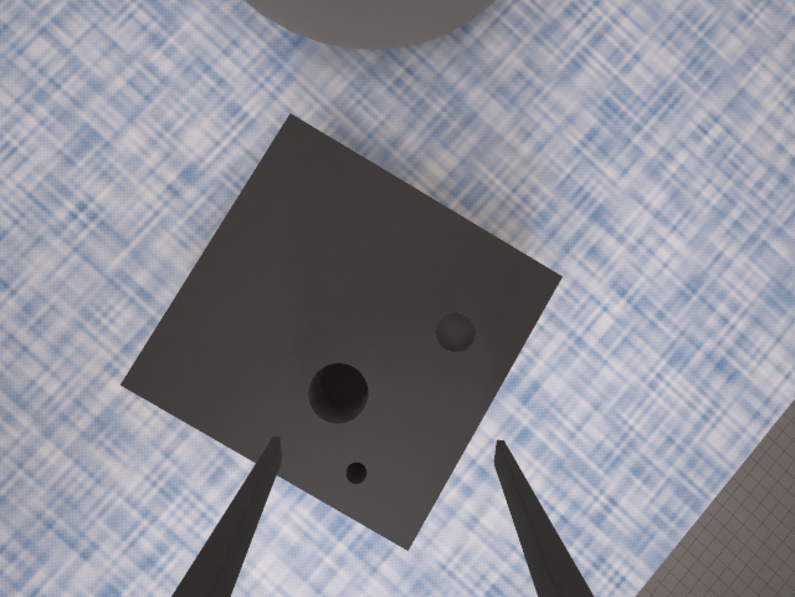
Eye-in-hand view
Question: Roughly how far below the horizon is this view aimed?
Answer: 87°

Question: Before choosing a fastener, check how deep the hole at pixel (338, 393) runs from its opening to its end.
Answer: 3 cm

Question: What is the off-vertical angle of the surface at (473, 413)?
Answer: 90°

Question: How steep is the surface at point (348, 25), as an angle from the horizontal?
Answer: 20°

